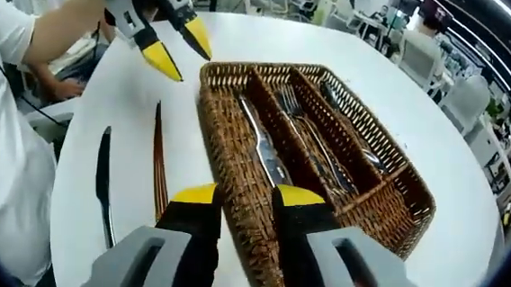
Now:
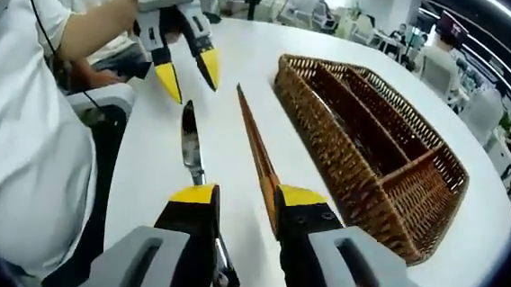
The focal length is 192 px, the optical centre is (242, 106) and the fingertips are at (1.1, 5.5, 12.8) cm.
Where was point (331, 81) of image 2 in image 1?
[266, 90]
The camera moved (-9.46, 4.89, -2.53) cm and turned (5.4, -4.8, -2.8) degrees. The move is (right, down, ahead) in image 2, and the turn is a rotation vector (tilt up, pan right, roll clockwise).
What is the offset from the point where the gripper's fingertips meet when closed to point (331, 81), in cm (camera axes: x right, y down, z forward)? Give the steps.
Same point in image 1: (266, 90)
Lens distortion: too large to triangulate
Depth by eye ≈ 29.4 cm
Right of the camera ≈ 14.8 cm
Down from the camera ≈ -4.2 cm
From the fingertips = (right, down, depth) - fingertips = (14.8, -4.2, 29.4) - (1.1, 5.5, 12.8) = (13.7, -9.7, 16.6) cm
Between the fingers? no
